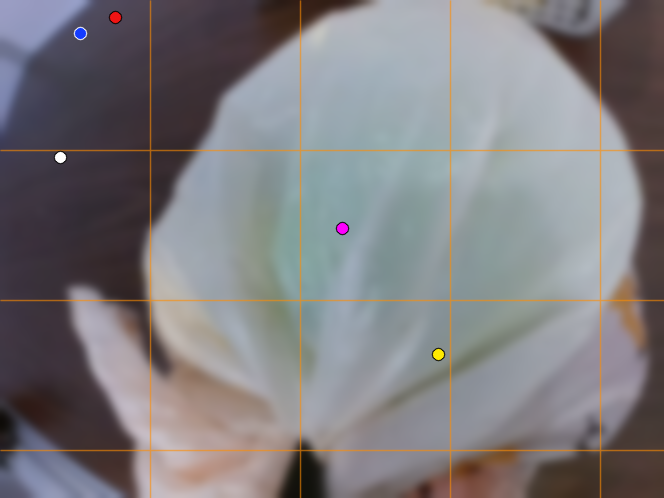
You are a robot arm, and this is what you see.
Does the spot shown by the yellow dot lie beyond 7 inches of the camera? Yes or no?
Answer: no
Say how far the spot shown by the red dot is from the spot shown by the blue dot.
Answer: approximately 5 inches
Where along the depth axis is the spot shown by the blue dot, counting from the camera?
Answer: approximately 16 inches
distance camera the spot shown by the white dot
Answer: approximately 13 inches
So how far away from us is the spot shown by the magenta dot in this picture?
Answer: approximately 3 inches
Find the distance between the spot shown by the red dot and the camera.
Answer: approximately 14 inches
